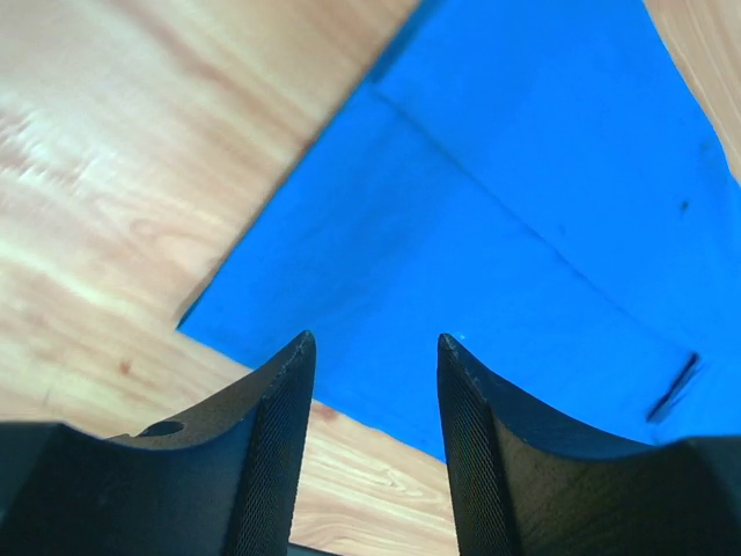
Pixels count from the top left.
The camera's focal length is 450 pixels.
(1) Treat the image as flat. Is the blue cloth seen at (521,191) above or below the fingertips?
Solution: above
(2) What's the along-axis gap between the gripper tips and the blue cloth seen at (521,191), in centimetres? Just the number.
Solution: 15.3
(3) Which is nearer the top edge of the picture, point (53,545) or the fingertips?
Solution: the fingertips
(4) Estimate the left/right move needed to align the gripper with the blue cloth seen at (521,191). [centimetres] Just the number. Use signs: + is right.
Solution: +9.3
